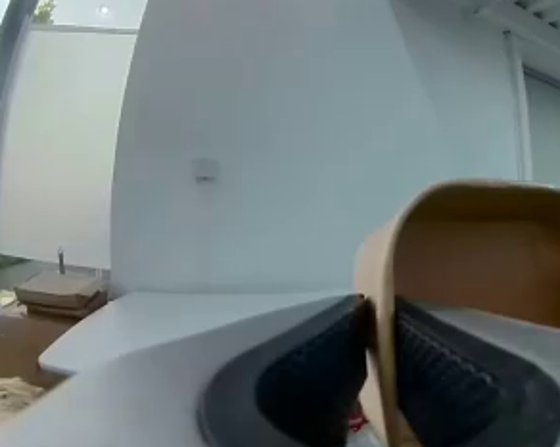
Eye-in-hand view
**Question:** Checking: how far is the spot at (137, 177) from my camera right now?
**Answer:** 115.7 centimetres

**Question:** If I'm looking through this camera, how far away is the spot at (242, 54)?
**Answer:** 115.1 centimetres

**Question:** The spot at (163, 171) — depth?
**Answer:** 117.1 centimetres

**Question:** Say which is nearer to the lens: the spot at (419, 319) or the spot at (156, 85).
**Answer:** the spot at (419, 319)

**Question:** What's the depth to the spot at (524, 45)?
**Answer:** 136.4 centimetres

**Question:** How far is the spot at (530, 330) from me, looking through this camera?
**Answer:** 6.1 centimetres

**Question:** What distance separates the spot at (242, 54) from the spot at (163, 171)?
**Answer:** 59.3 centimetres

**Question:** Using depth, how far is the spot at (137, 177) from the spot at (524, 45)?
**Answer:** 263.4 centimetres

